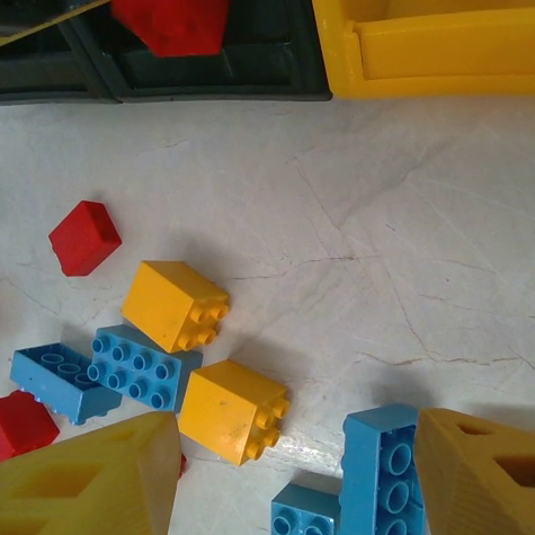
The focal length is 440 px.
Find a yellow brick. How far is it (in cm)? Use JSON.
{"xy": [234, 407], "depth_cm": 20.1}
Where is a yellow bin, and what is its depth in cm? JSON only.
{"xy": [388, 46], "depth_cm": 15.9}
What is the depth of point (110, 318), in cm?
27.8
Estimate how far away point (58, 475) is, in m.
0.07
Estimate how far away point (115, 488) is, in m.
0.06
